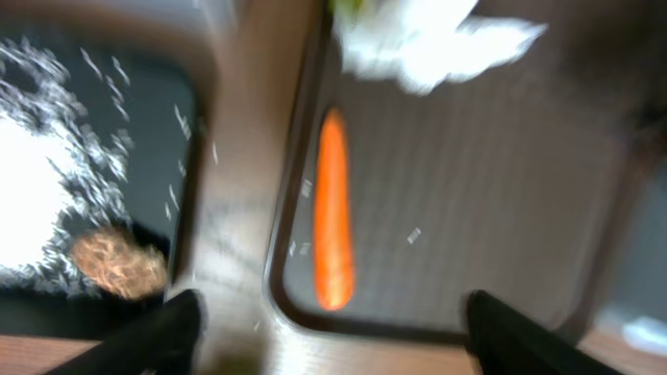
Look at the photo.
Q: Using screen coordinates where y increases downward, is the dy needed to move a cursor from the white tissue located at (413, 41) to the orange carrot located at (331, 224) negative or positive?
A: positive
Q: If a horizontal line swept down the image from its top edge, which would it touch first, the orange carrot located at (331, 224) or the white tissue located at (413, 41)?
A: the white tissue
